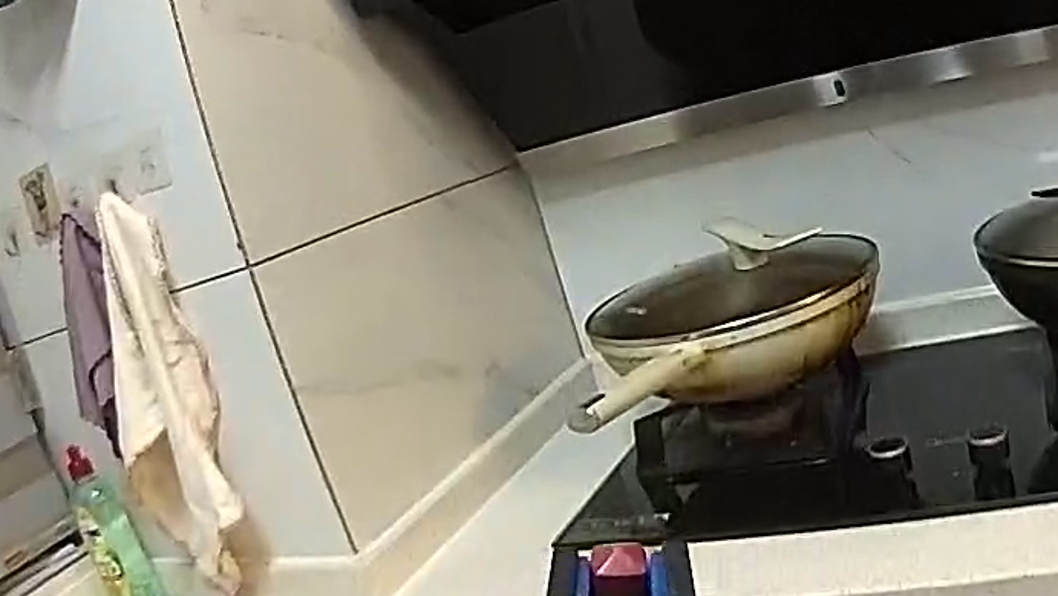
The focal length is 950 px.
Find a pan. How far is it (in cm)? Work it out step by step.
Pixel: (766, 314)
Endpoints: (589, 338), (877, 284)
Apparent size = sqrt((877 - 589)^2 + (338 - 284)^2) = 293 px
Real size: about 29.6 cm
Distance from the camera = focal length * real size / apparent size = 950 * 29.6 / 293 = 96.0 cm
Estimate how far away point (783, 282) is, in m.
0.934
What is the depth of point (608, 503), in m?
0.990
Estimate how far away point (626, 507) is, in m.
0.969
